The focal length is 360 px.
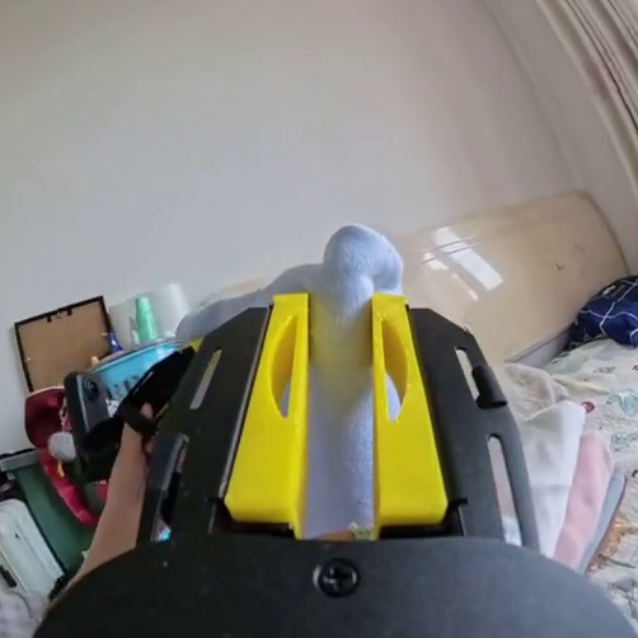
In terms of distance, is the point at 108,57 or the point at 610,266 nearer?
the point at 108,57

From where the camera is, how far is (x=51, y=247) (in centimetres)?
122.9

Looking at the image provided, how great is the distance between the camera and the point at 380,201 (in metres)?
1.55

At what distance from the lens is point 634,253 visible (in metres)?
1.67

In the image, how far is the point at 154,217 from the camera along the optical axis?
52.67 inches

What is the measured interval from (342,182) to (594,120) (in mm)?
1680

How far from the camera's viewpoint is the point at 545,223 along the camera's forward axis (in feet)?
5.59

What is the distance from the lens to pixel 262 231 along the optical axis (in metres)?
1.43

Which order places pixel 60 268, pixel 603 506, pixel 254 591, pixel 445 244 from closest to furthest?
pixel 254 591 → pixel 603 506 → pixel 60 268 → pixel 445 244

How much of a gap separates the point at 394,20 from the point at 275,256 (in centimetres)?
168.6

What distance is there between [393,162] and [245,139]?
2.290 feet

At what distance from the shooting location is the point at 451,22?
5.901ft

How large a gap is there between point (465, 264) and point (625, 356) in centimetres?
79.9

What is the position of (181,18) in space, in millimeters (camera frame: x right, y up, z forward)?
(-739, 1540, 1386)

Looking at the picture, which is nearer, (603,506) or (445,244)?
(603,506)

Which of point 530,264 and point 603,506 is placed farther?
point 530,264

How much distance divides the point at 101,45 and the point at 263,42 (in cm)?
84.6

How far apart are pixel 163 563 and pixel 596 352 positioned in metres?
1.70

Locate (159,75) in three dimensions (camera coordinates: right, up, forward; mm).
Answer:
(-763, 1125, 1356)

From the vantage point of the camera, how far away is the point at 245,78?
145.6cm

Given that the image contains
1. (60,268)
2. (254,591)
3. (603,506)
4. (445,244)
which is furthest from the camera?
(445,244)

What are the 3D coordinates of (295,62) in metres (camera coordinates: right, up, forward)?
(-0.130, 1.274, 1.520)

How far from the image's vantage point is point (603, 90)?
1.43 m
